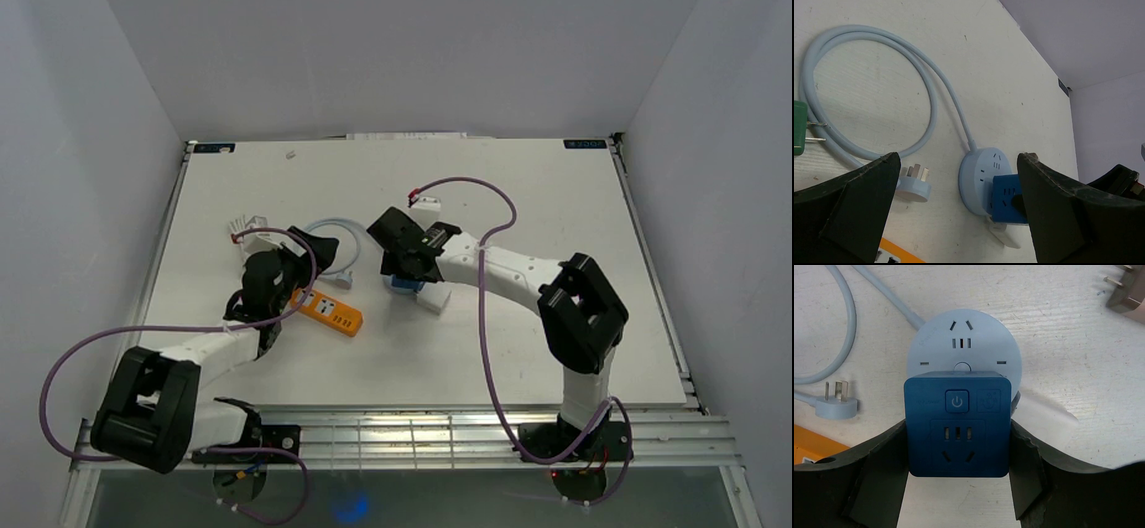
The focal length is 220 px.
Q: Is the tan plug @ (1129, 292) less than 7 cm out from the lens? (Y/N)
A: N
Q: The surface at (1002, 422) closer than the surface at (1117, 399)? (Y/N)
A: Y
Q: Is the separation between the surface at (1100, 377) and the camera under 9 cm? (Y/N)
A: N
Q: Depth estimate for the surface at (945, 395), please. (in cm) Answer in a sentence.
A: That's 11.4 cm.
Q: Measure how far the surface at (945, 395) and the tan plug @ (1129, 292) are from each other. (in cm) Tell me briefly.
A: roughly 16.2 cm
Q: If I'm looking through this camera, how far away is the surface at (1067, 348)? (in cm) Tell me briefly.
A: About 19.7 cm from the camera.
